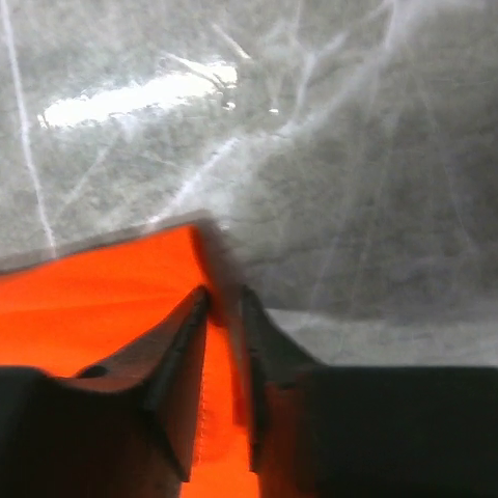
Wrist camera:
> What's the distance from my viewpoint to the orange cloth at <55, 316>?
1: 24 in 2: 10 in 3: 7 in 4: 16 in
3
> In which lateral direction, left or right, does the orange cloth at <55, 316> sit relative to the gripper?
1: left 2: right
1
